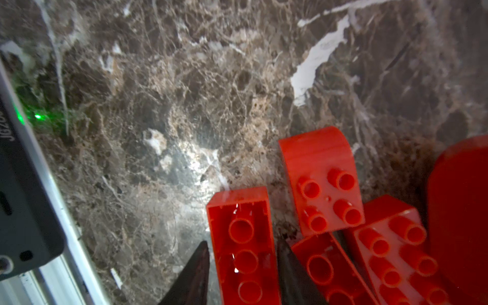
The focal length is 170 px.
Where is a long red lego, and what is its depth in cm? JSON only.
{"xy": [317, 154], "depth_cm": 8.4}
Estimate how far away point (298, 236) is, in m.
0.11
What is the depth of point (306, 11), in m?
0.09
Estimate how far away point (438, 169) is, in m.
0.08
